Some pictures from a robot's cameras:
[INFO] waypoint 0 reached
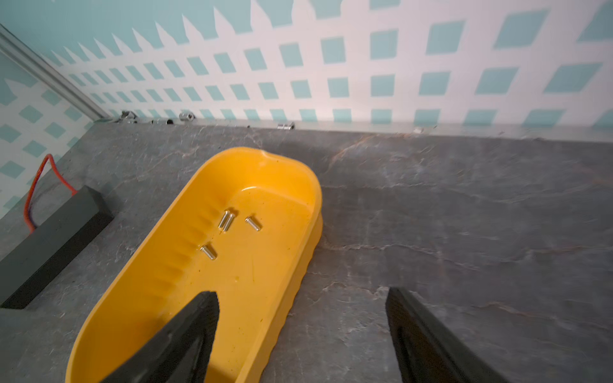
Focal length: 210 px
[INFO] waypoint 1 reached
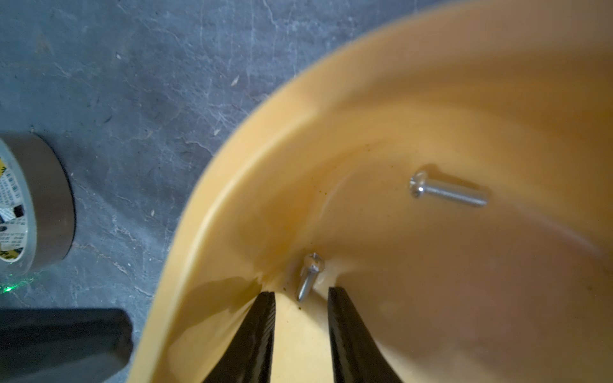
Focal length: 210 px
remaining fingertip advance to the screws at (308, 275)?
roughly 0.3 inches
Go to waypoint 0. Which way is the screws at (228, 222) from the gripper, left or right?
left
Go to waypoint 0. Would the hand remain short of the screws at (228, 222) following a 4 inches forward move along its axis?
yes
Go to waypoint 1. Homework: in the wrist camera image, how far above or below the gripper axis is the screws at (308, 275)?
0.4 inches up
